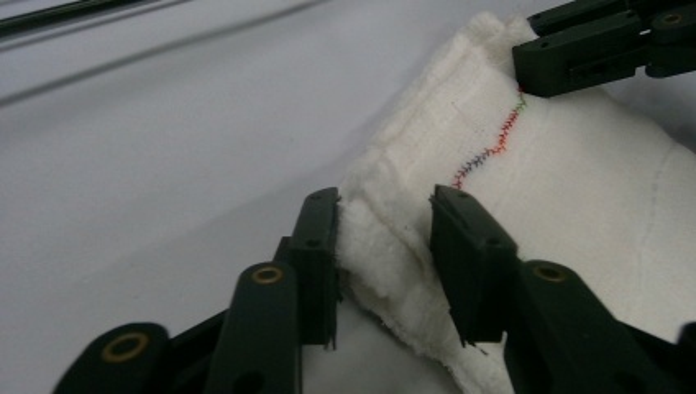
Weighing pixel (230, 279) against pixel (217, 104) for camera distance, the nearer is pixel (230, 279).
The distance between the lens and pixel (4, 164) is 100mm.
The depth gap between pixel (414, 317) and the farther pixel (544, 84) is 52mm.
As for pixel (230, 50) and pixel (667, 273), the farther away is pixel (230, 50).
